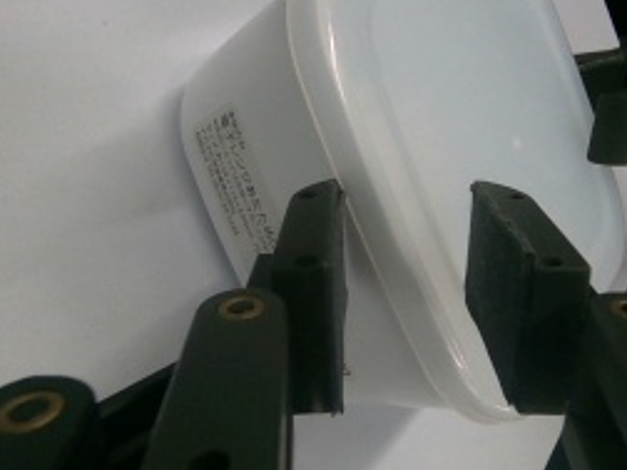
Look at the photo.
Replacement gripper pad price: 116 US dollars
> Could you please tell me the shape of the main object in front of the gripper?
It is boxy with rounded corners.
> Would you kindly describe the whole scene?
A dark gripper with two jaws is reaching around the edge of a whitish lidded container. The container has a label with Japanese text on its side, and it rests on a plain, pale surface.
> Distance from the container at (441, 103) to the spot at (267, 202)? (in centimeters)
4.5 centimetres
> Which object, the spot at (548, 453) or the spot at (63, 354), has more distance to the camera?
The spot at (548, 453)
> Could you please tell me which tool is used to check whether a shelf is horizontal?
A spirit level.
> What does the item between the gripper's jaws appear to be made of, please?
It appears to be made of plastic.
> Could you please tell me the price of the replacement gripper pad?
The replacement gripper pad costs 116 US dollars.
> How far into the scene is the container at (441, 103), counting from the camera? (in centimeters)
12.1 centimetres
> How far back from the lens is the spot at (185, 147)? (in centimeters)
14.0 centimetres
